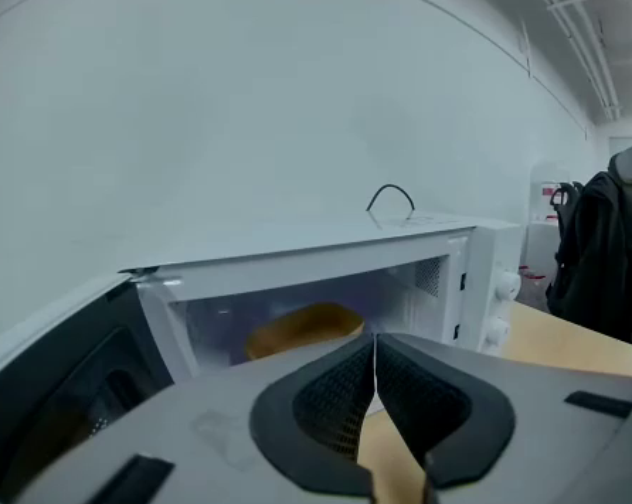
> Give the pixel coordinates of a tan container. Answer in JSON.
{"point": [303, 326]}
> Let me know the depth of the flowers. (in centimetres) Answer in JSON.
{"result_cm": null}
